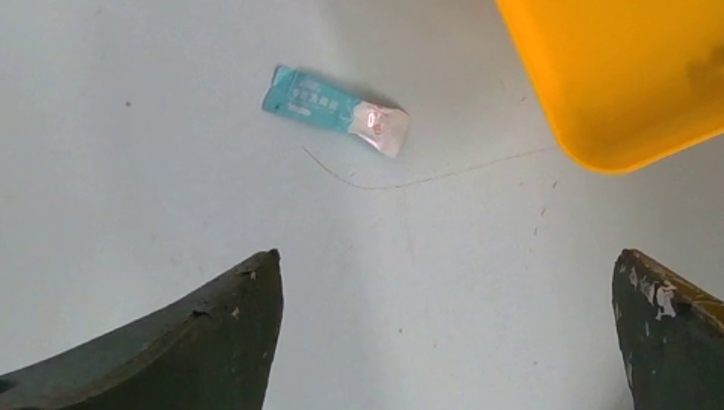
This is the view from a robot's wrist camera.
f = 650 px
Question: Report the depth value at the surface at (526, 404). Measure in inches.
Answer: Approximately 13.4 in.

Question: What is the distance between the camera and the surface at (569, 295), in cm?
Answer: It's about 33.4 cm away.

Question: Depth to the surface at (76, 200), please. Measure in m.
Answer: The surface at (76, 200) sits about 0.357 m away.

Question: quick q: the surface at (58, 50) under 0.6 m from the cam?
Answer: Yes

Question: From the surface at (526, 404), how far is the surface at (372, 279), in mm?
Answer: Roughly 105 mm.

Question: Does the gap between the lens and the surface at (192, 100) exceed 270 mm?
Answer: Yes

